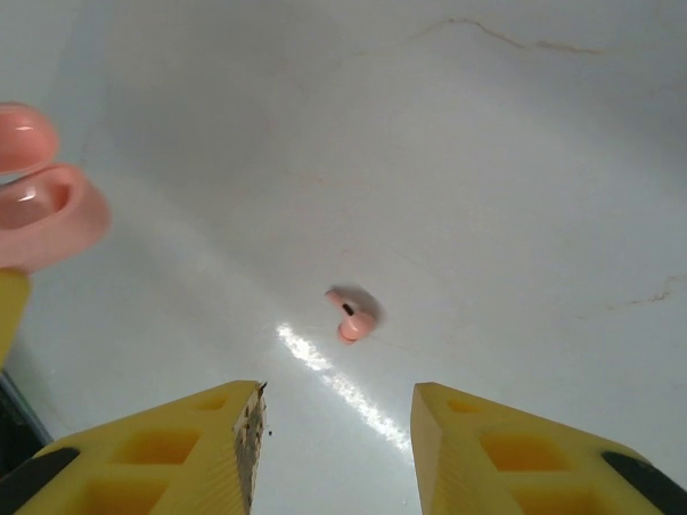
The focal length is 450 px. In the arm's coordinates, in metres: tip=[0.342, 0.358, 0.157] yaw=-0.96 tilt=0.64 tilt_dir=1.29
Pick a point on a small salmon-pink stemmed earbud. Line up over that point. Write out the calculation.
Small salmon-pink stemmed earbud: at (357, 326)
Where the gripper would land: (456, 316)
Gap right in the picture ≈ -0.049 m
Gap up in the picture ≈ -0.007 m
Picture right, in the arm's axes = (cos(yaw), sin(yaw)) = (cos(-0.96), sin(-0.96)) = (0.574, -0.819)
Picture up, in the arm's axes = (-sin(yaw), cos(yaw)) = (0.819, 0.574)
Move = gap right * picture right + gap up * picture up = -0.049 * (0.574, -0.819) + (-0.007) * (0.819, 0.574) = (-0.034, 0.036) m
Target = tip + move = (0.342, 0.358) + (-0.034, 0.036) = (0.308, 0.394) m
Length of the move = sqrt((-0.034)^2 + 0.036^2) = 0.050 m
Lined up already (within 0.02 m)? 0.050 >= 0.02, so no
